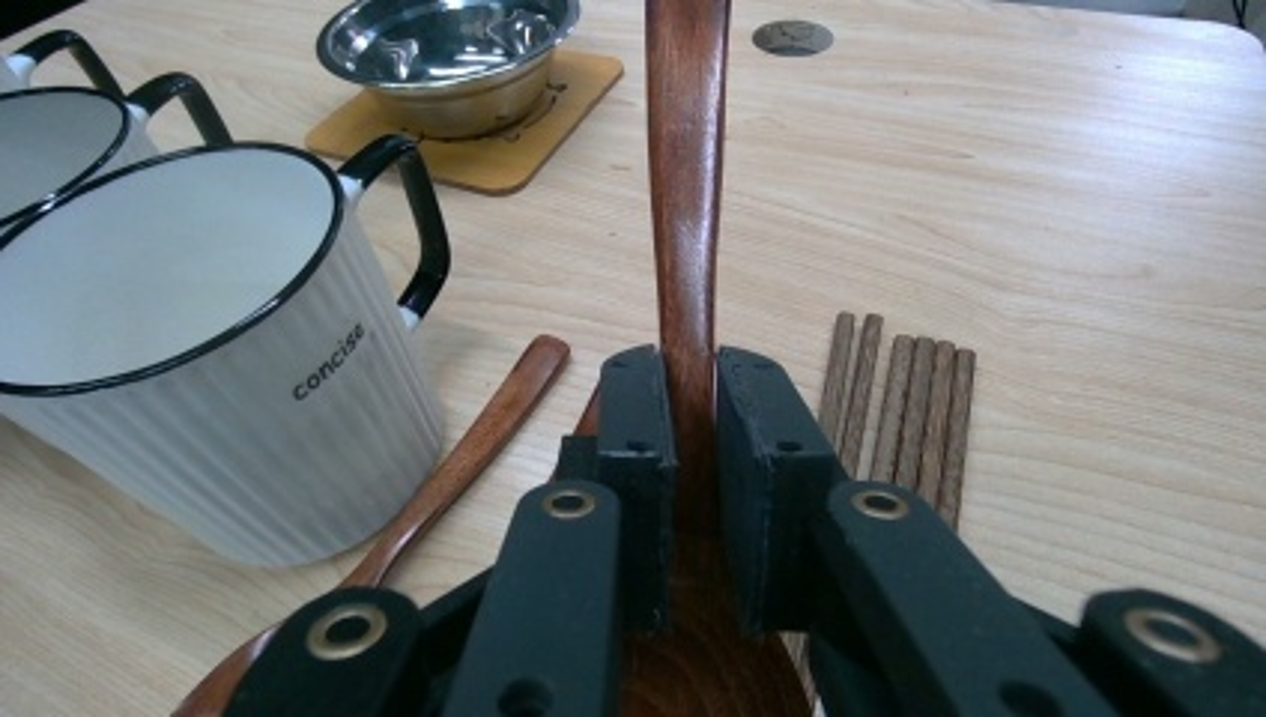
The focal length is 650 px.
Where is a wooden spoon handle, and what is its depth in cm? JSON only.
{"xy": [541, 362], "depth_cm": 23.9}
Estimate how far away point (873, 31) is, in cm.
40.0
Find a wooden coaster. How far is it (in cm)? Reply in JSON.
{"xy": [491, 165], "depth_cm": 32.7}
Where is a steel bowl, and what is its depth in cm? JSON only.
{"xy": [449, 58], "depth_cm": 37.6}
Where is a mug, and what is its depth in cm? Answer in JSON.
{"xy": [213, 365], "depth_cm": 13.2}
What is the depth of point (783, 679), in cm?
8.5
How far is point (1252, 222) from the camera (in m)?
0.273
